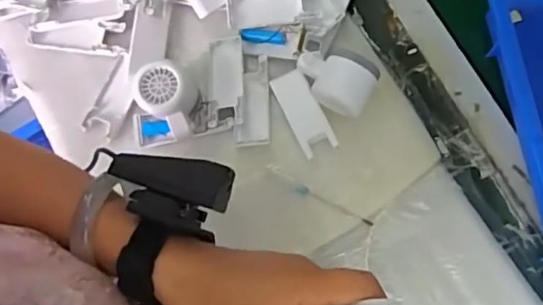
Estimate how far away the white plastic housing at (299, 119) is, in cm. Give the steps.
Edges: (273, 78), (312, 158)
Physical span ~ 9.6 cm
Apparent span = sqrt((312 - 273)**2 + (158 - 78)**2) = 89 px
Focal length ~ 560 px
Distance = focal length * physical span / apparent span = 560 * 9.6 / 89 = 60.4 cm
